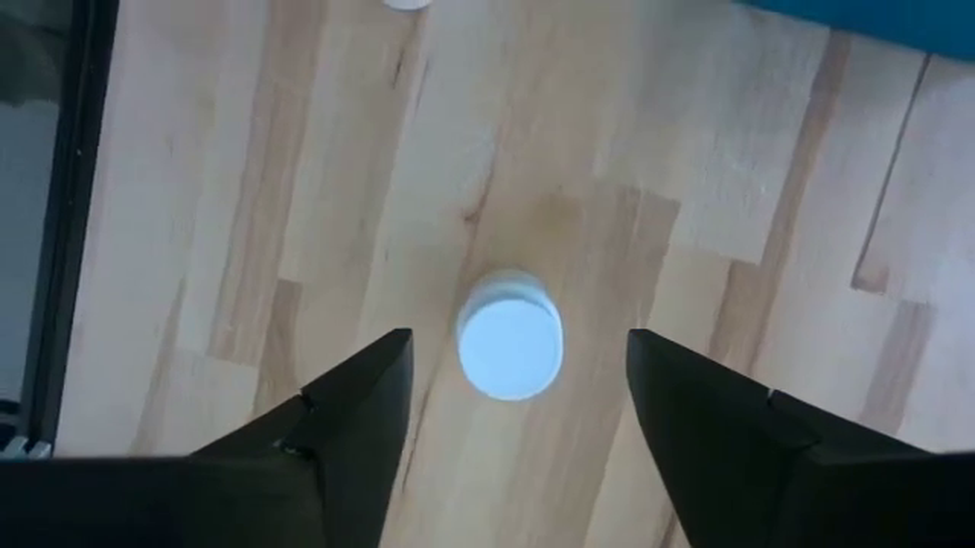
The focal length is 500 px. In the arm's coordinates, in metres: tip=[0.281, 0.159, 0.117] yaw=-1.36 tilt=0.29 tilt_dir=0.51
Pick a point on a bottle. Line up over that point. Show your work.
Bottle: at (511, 331)
Where the gripper would land: (532, 312)
Gap right in the image ≈ -0.007 m
Gap up in the image ≈ -0.007 m
Image right, in the arm's axes = (cos(yaw), sin(yaw)) = (cos(-1.36), sin(-1.36)) = (0.209, -0.978)
Image up, in the arm's axes = (-sin(yaw), cos(yaw)) = (0.978, 0.209)
Move = gap right × image right + gap up × image up = -0.007 × (0.209, -0.978) + (-0.007) × (0.978, 0.209) = (-0.008, 0.005) m
New position = tip + move = (0.281, 0.159) + (-0.008, 0.005) = (0.273, 0.164) m
Distance to move = √((-0.008)² + 0.005²) = 0.009 m
Lined up before the move (within 0.02 m)? 0.009 < 0.02, so yes
